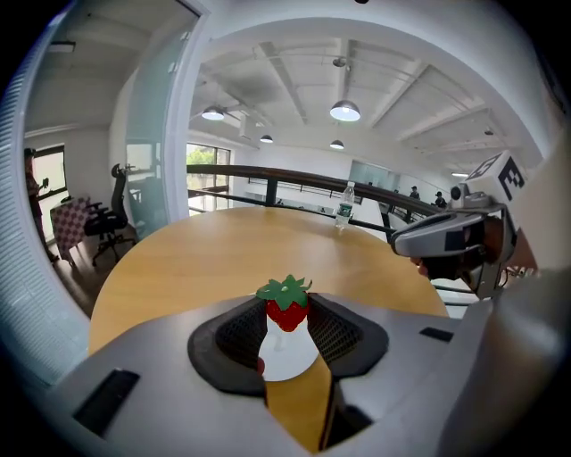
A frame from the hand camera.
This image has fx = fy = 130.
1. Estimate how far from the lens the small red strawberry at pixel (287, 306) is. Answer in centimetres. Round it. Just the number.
9
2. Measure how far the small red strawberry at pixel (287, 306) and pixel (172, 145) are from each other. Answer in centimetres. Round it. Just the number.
118
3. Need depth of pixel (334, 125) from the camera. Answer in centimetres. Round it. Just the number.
476
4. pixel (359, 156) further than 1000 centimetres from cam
no
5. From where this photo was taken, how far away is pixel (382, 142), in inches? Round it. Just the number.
178
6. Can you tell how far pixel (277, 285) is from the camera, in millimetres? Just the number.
99
